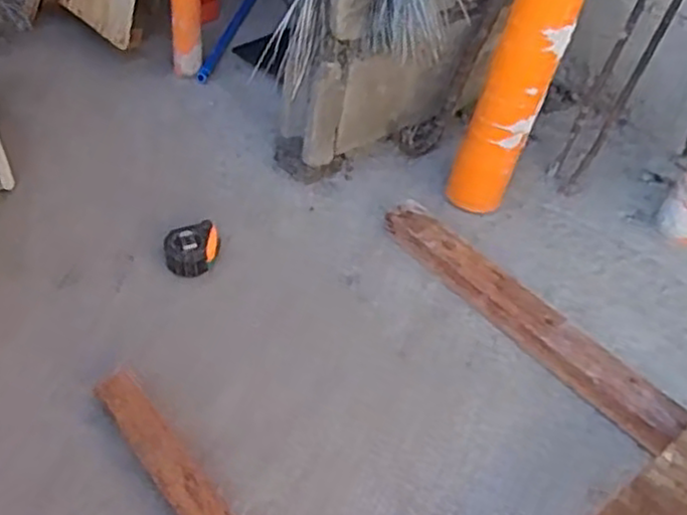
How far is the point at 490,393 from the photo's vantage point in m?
0.980

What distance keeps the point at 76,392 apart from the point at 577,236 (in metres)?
0.793

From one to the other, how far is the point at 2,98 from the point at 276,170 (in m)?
0.598

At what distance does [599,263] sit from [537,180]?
18.8cm

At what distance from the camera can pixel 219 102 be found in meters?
1.400

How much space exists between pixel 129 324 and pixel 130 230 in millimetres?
200

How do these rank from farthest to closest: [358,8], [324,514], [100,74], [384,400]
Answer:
[100,74] → [358,8] → [384,400] → [324,514]

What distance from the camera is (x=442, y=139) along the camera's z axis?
1.331m

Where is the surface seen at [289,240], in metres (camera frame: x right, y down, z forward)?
(-0.091, -0.027, 1.140)

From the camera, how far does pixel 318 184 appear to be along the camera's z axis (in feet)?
4.086

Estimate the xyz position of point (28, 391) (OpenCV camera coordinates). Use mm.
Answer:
(-415, 180, 880)

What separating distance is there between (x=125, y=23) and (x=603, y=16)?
0.880 metres

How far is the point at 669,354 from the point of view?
3.506 feet

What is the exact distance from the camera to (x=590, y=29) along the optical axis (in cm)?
136.0

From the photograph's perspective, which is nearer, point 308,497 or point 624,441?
point 308,497

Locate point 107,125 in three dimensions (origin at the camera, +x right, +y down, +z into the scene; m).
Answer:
(-0.462, -0.260, 1.318)

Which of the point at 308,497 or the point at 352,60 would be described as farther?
the point at 352,60

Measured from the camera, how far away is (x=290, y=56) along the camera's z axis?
1094 millimetres

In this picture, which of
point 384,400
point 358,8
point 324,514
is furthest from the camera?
point 358,8

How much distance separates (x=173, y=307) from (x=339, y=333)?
24.1 centimetres

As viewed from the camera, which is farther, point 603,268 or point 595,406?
point 603,268

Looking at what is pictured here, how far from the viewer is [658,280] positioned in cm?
115.8

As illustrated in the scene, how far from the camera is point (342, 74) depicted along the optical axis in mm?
1130
